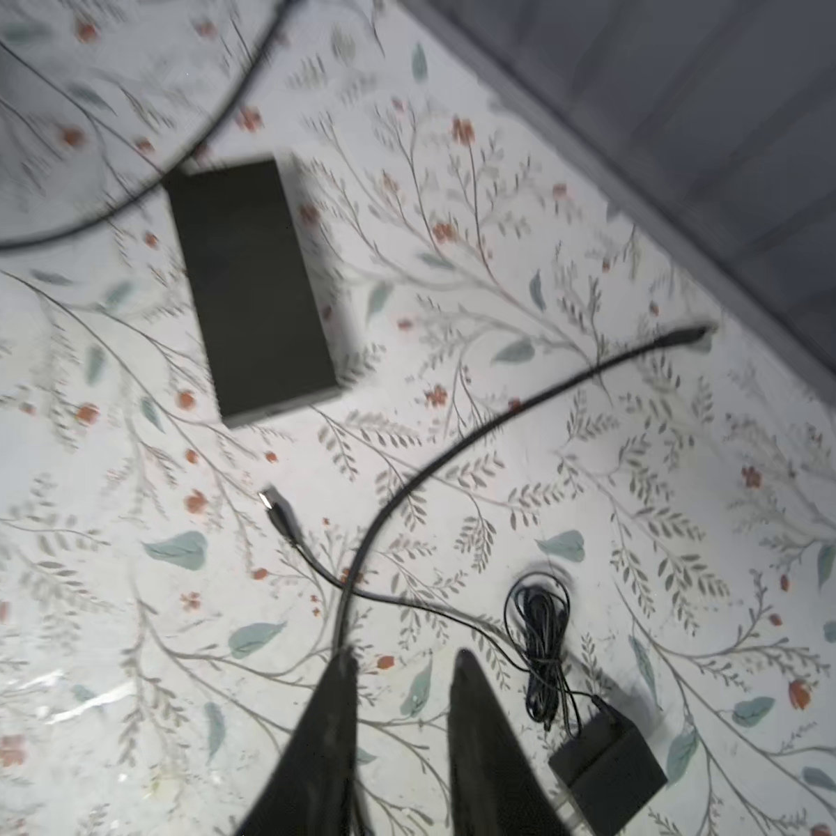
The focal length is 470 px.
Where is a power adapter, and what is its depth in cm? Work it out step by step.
Location: (608, 770)
Endpoints: (572, 798), (639, 731)
Span in pixels = sqrt((639 - 572)**2 + (798 - 731)**2) = 95 px
True span ~ 4.8 cm
Distance = focal length * true span / span in pixels = 470 * 4.8 / 95 = 23.7 cm
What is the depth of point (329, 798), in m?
0.060
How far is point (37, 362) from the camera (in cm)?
26.7
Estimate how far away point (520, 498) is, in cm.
29.3
